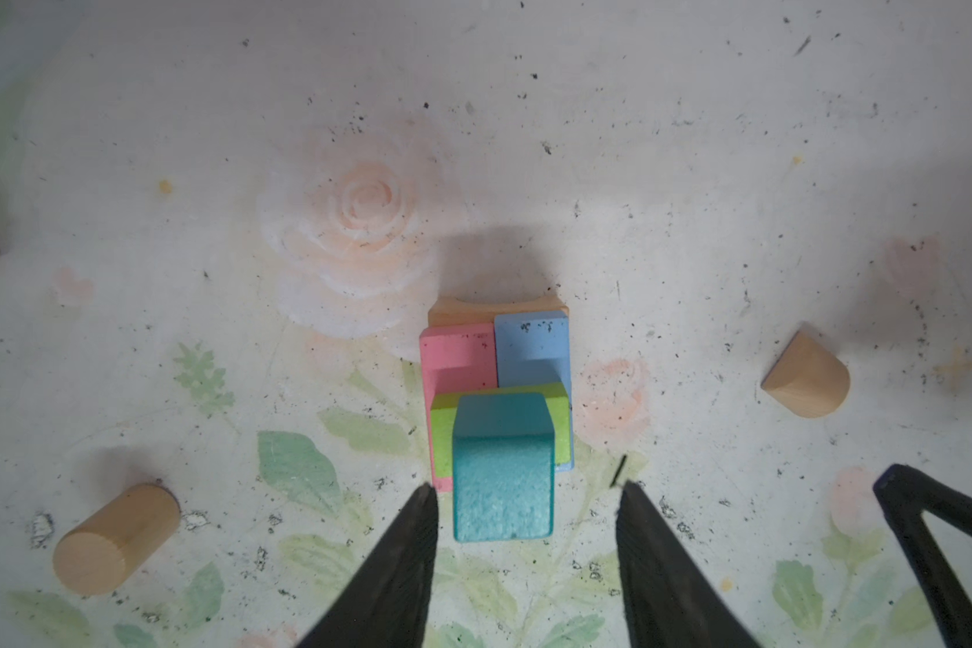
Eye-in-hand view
### Q: lateral offset of the green block located at (441,434) from the end effector's fingertips. Roughly is fine.
left 3 cm

### From the wrist cam's point of view, where is the tan cylinder relative to the gripper's aim, horizontally and vertically? Roughly is fine.
left 17 cm, down 8 cm

### Do you need to move left to be aligned with the pink block located at (457,356)?
yes

### How far off are the gripper fingertips from the blue block located at (532,344)? Roughly is fine.
6 cm

### Suppose you drive the end effector forward by 1.9 cm. Would you still come up short of the tan cylinder?
yes

